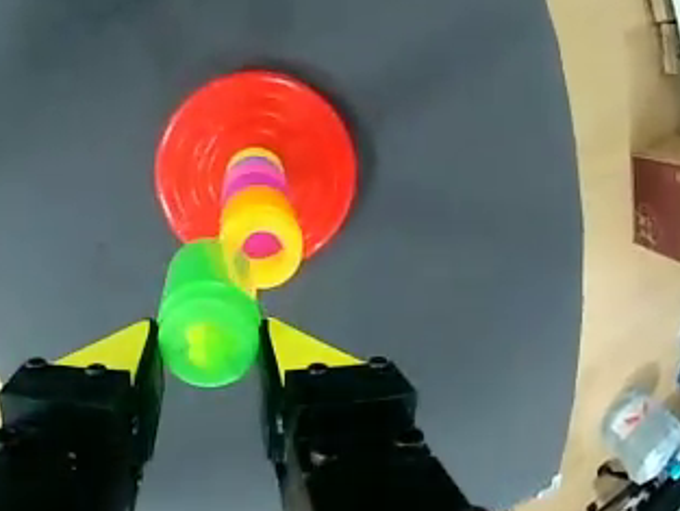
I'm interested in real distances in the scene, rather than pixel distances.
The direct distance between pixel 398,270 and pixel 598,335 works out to 147 cm.
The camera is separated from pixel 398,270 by 44 cm.
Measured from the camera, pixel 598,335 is 153 cm away.
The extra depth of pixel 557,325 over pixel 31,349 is 8 cm.
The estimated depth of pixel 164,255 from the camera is 40 cm.
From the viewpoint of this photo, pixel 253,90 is 35 cm away.
